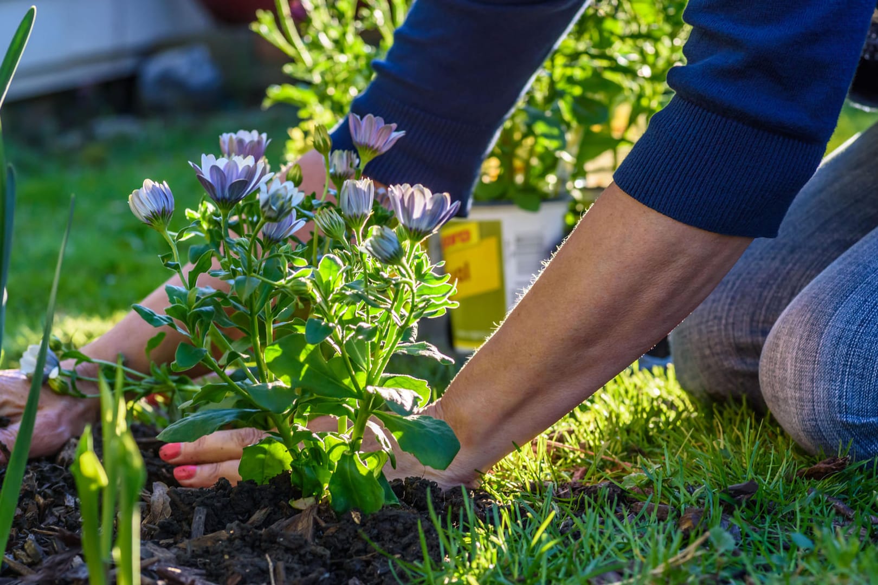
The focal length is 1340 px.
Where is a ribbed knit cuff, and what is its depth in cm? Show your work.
Location: (716, 171)
Opposite edges: (625, 158), (804, 183)
Apparent size = sqrt((804 - 625)^2 + (183 - 158)^2) = 181 px
Physical size: about 10.2 cm
Distance from the camera = focal length * physical size / apparent size = 1340 * 10.2 / 181 = 75.5 cm
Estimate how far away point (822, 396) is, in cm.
85.6
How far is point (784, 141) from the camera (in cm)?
74.3
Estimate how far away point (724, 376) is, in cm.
99.7
